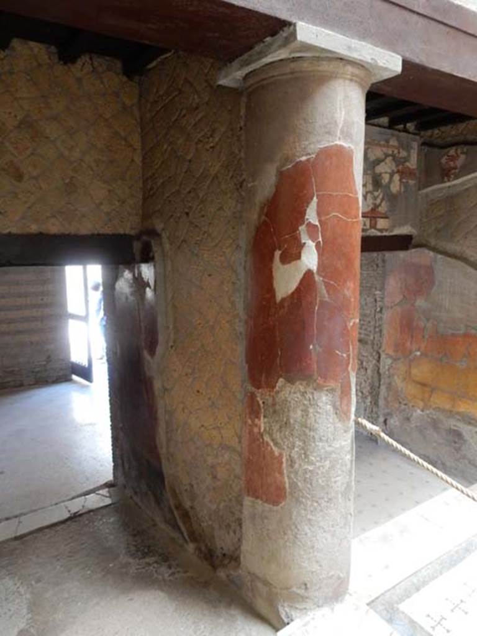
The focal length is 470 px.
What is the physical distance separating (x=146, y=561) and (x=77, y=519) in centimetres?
48

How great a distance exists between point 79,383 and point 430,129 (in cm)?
452

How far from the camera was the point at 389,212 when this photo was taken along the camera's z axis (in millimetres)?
2500

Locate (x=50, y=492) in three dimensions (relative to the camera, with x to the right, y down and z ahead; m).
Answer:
(-1.18, 1.10, 2.93)

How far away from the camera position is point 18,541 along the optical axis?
1.90m

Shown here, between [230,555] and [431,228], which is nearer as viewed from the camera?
[230,555]

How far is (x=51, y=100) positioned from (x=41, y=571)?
166cm

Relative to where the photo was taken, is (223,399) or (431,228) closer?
(223,399)

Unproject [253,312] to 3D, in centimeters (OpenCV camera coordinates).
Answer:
(4, -1, 125)

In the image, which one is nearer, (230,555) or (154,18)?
(154,18)

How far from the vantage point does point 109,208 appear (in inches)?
68.3

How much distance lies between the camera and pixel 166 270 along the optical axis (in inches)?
65.6

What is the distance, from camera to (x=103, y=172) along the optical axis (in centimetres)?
170

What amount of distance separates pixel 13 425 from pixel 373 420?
121 inches

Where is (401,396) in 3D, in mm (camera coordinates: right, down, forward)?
(1000, 482, 2863)

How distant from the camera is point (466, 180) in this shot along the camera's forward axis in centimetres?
237

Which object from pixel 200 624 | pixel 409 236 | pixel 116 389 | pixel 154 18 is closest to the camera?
pixel 154 18

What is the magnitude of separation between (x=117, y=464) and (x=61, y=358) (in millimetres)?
3500

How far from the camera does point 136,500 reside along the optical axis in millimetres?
2154

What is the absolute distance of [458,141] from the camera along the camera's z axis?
7.76 ft

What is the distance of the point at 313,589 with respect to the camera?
1.26 meters

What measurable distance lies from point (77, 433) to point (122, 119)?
293 cm

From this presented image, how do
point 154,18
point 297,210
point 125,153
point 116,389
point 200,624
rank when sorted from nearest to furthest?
point 154,18 < point 297,210 < point 200,624 < point 125,153 < point 116,389
